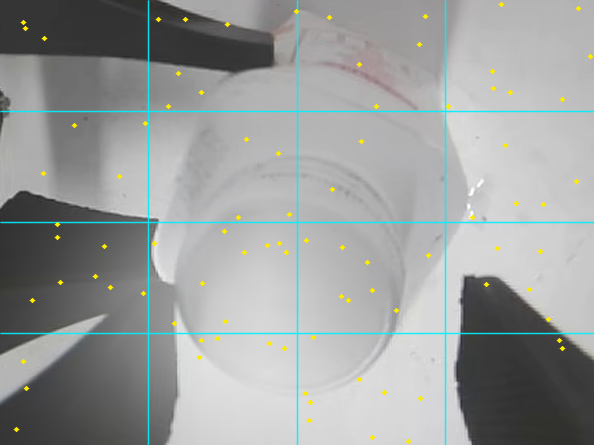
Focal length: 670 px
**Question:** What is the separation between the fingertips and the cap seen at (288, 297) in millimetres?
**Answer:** 17 millimeters

